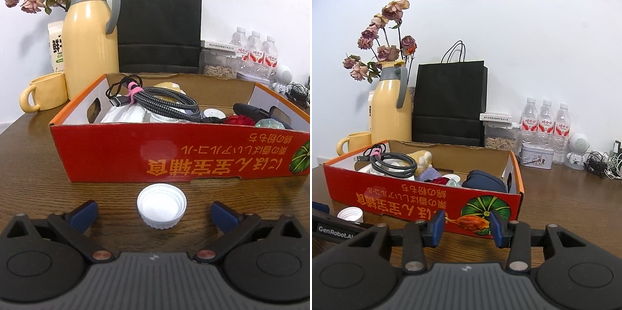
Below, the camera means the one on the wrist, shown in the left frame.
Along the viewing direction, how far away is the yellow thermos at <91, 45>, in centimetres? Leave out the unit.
31

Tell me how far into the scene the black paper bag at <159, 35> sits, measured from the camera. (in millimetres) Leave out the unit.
413

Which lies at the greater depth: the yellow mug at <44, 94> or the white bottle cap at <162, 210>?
yellow mug

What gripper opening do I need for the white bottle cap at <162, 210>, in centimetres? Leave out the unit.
4

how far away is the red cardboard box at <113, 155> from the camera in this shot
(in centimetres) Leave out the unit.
15

